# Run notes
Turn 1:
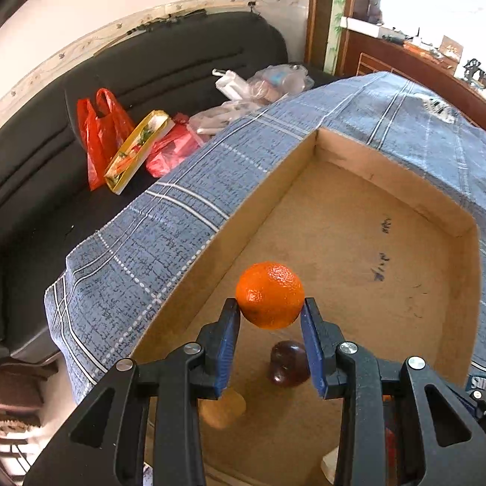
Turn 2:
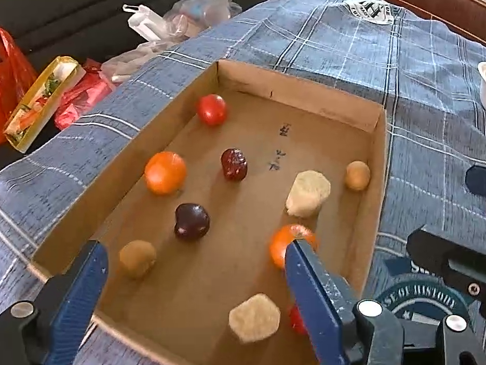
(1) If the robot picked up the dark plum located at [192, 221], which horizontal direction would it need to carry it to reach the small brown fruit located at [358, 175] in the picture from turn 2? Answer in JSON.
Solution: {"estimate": "right"}
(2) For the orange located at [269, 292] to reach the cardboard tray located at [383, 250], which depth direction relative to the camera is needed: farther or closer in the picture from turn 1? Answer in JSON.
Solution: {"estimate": "farther"}
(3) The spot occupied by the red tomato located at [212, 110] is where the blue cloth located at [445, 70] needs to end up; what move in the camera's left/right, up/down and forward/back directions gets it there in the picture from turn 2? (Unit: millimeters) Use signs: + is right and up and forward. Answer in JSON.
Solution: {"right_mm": -409, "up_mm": -103, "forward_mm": -86}
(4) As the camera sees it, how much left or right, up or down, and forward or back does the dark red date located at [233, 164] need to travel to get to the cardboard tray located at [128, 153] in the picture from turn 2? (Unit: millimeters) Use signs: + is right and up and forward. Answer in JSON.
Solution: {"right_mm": -90, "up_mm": 9, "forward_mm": -1}
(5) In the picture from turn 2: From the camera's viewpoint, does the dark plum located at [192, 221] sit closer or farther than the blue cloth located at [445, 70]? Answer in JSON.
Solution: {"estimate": "closer"}
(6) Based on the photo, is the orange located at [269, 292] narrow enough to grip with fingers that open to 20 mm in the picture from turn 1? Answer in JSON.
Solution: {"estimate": false}
